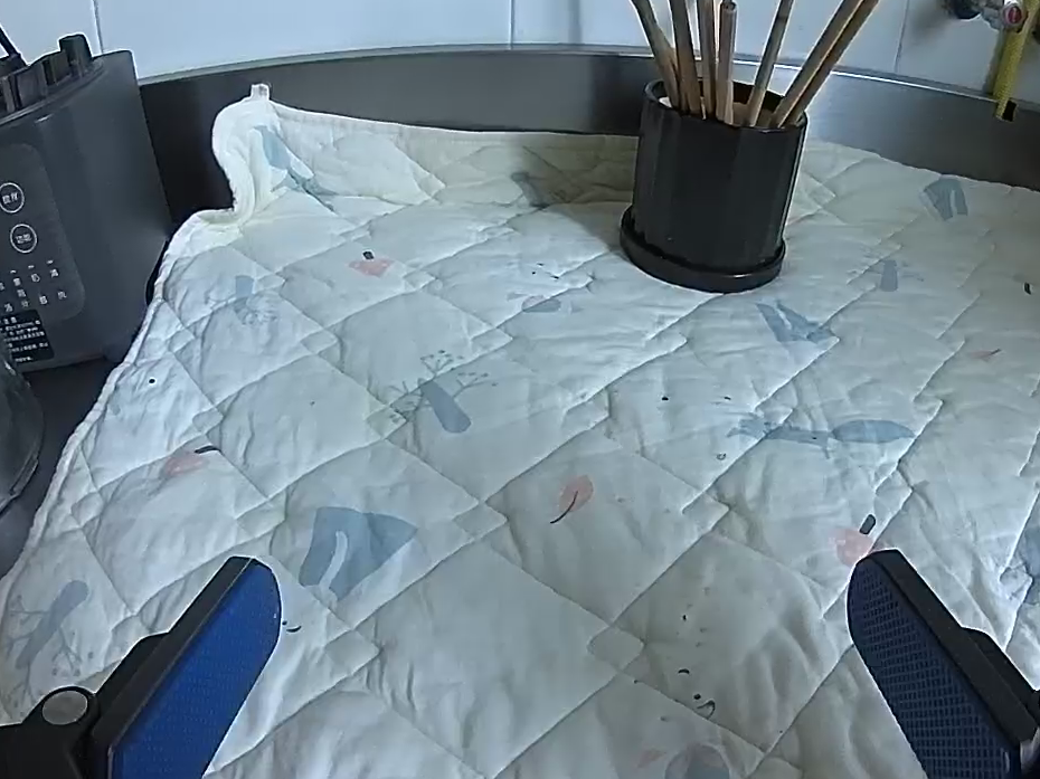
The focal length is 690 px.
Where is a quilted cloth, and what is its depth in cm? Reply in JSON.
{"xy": [568, 753], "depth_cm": 20.2}
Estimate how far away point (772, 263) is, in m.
0.440
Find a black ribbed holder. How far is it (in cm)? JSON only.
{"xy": [705, 219], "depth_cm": 41.0}
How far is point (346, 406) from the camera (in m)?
0.329
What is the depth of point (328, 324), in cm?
38.0
